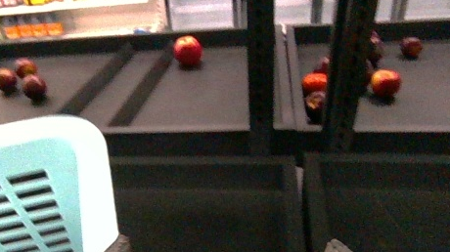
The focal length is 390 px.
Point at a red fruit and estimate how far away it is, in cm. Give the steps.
Position in the image: (189, 50)
Opposite edges: (187, 35), (187, 65)
Span in pixels = 65 − 35 = 30 px
Real span ≈ 10.8 cm
Distance from the camera = focal length × real span ÷ span in pixels = 390 × 10.8 ÷ 30 = 140.4 cm
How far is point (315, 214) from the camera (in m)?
0.664
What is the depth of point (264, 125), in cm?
77.9
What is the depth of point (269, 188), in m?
0.812
